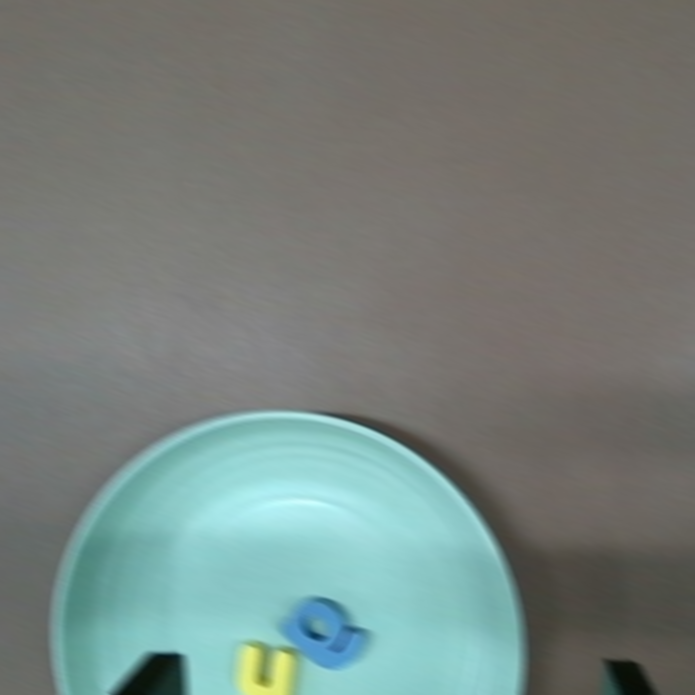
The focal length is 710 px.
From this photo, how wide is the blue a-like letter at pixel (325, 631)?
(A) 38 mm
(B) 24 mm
B
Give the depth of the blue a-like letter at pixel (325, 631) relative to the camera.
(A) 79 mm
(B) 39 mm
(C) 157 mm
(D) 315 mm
D
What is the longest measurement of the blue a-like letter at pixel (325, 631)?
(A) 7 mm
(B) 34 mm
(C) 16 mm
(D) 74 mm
B
